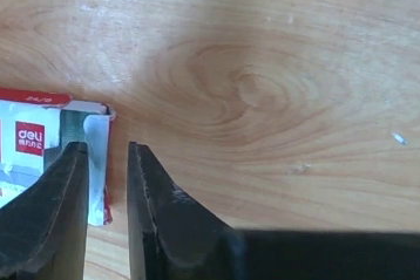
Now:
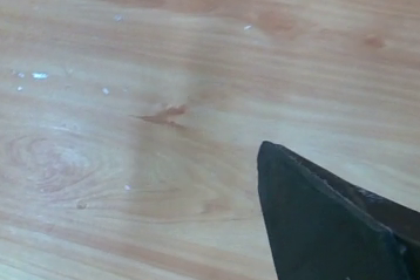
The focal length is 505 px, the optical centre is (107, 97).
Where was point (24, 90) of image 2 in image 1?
out of view
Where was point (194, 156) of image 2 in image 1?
out of view
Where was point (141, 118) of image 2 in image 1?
out of view
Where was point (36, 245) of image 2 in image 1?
hidden
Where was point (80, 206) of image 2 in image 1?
[296, 170]
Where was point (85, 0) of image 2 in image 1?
out of view
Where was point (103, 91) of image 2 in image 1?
out of view
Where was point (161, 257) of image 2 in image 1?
out of view
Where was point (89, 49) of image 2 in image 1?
out of view
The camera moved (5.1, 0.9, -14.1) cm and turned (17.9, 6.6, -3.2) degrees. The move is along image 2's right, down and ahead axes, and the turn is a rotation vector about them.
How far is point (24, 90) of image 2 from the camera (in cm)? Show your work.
In image 1: out of view, so can't triangulate
Depth ≈ 28.5 cm
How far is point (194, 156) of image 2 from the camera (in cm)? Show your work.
In image 1: out of view, so can't triangulate
Depth ≈ 26.9 cm
